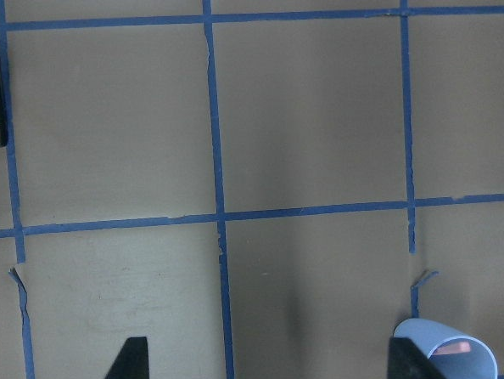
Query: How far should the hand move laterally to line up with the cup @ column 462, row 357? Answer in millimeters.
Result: Right: 245 mm.
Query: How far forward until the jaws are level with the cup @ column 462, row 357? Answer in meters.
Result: 0.27 m.
